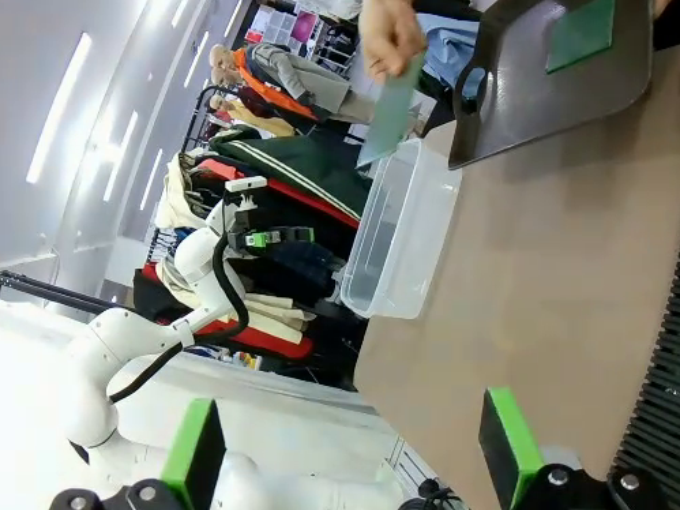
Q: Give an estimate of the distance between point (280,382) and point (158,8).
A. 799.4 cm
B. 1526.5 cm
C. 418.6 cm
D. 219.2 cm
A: C
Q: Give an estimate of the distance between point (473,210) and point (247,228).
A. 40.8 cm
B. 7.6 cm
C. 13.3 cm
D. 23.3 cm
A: A
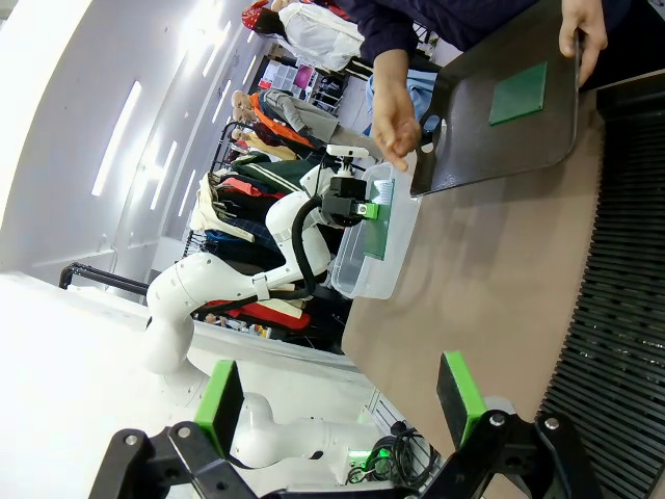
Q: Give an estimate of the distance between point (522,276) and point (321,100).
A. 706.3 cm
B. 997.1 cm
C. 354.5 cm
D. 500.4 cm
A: A
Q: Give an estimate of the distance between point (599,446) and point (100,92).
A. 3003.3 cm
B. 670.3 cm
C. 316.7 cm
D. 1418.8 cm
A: C
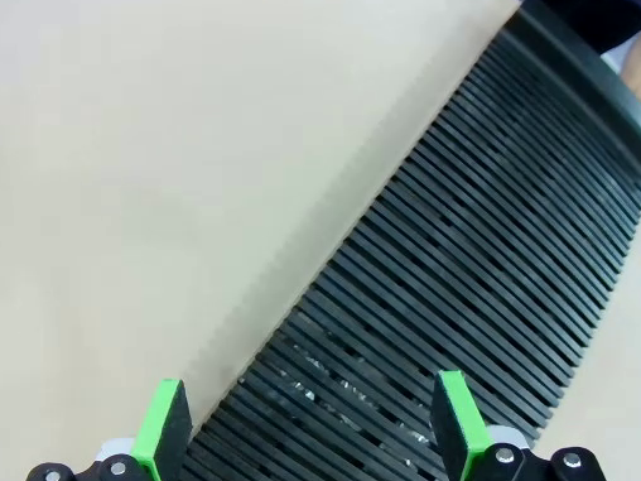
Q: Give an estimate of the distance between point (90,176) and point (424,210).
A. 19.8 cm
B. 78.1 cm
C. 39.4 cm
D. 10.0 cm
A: A
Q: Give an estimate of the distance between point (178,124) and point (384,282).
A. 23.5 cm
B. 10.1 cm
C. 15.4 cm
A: C
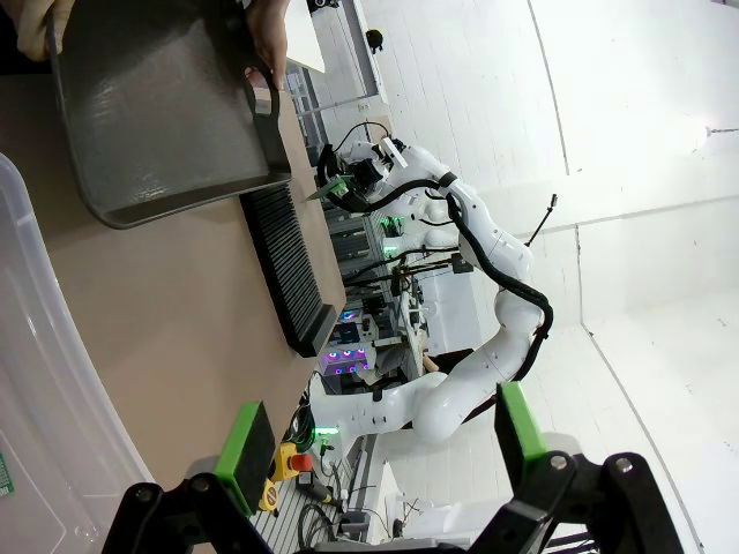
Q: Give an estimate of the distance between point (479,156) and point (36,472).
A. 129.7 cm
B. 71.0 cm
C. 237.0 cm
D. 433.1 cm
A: D
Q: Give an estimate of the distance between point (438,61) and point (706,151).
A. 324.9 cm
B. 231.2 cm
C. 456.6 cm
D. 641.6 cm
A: A
